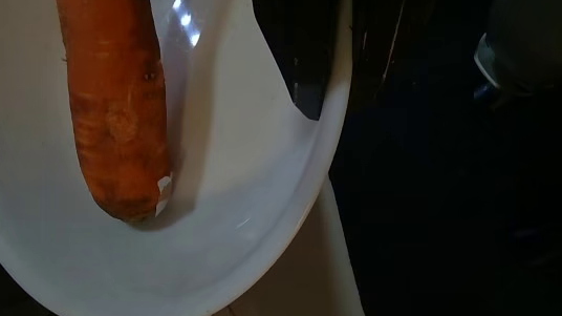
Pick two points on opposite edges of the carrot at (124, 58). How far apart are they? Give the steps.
Actual size ≈ 2.7 cm
Edges: (68, 67), (160, 53)
Size in the image = sqrt((160 - 68)^2 + (67 - 53)^2) = 93 px
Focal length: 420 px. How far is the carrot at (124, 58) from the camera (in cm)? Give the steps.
Depth = focal length * actual size / size in the image = 420 * 2.7 / 93 = 12.2 cm
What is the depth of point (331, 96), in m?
0.077
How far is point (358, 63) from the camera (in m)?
0.073
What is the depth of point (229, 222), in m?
0.126
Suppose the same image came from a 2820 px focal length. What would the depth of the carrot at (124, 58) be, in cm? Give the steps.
Depth = focal length * actual size / size in the image = 2820 * 2.7 / 93 = 81.9 cm
